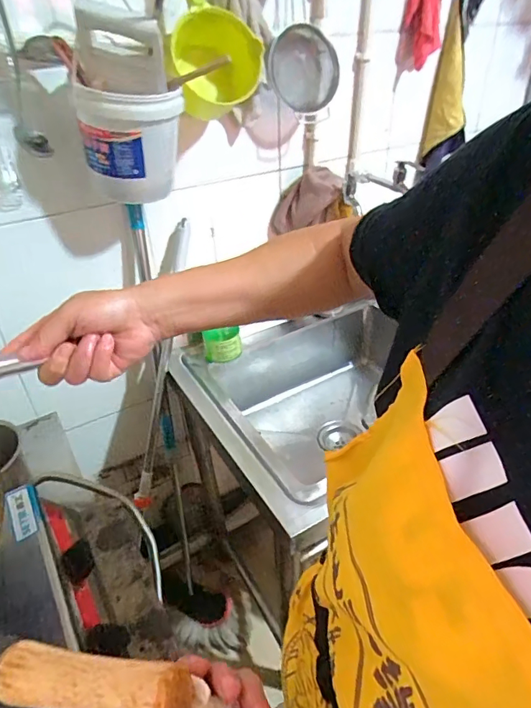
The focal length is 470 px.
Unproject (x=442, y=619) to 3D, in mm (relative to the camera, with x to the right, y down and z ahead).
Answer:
(83, 124, 219)

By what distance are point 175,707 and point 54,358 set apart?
26.6 centimetres

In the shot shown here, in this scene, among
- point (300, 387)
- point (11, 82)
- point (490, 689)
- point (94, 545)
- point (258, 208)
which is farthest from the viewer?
point (300, 387)

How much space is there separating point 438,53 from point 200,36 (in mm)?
652

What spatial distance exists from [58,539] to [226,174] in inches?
30.53

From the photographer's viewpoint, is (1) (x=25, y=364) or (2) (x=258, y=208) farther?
(2) (x=258, y=208)

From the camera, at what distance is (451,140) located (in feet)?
3.87

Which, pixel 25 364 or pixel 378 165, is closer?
pixel 25 364

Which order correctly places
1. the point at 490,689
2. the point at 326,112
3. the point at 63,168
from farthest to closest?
the point at 326,112
the point at 63,168
the point at 490,689

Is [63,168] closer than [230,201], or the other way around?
[63,168]

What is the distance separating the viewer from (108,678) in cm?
27.2

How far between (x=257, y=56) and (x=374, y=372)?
0.81 metres

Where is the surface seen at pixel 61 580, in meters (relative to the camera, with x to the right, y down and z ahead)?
(-0.242, 0.269, 0.556)

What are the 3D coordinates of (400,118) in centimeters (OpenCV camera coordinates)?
(33.3, -58.2, 115.8)

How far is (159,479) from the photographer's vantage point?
133.1 centimetres

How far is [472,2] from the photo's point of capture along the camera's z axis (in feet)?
3.56

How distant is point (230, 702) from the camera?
0.906ft

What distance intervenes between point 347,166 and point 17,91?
0.72 m

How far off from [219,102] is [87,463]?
0.91 metres

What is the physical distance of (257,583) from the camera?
1442 millimetres

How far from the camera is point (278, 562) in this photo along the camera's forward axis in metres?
1.50

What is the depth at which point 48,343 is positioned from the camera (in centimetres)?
40.3

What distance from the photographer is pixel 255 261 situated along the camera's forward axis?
0.45 m
